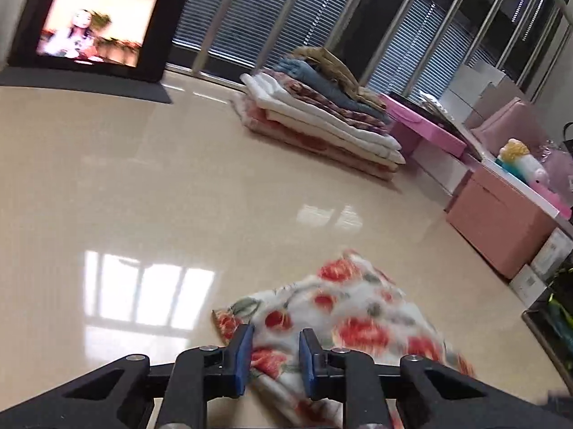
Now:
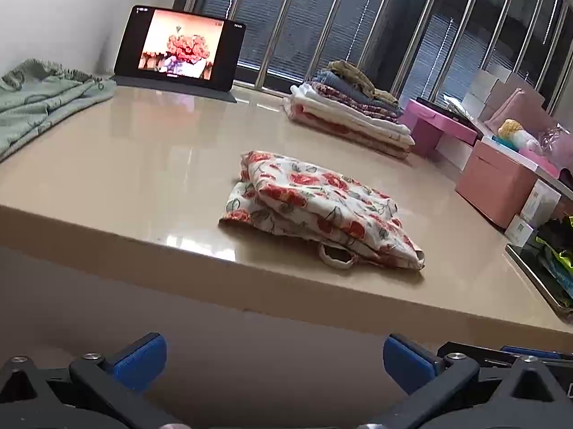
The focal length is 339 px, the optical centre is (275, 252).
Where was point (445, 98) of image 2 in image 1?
[420, 94]
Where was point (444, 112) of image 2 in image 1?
[427, 116]
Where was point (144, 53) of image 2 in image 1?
[46, 31]
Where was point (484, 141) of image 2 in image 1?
[488, 167]
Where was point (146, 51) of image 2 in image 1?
[50, 29]
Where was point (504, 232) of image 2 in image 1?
[509, 283]
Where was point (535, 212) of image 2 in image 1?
[550, 267]
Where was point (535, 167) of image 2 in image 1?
[554, 212]
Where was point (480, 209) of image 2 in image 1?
[482, 252]
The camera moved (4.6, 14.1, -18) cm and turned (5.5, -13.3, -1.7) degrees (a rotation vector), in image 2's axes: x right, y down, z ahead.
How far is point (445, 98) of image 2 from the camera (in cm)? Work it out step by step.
Same point in image 1: (420, 94)
Lens distortion: too large to triangulate
Estimated depth ≈ 87.3 cm
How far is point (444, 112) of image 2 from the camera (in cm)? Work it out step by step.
Same point in image 1: (427, 116)
Lens distortion: too large to triangulate
Estimated depth ≈ 75.4 cm
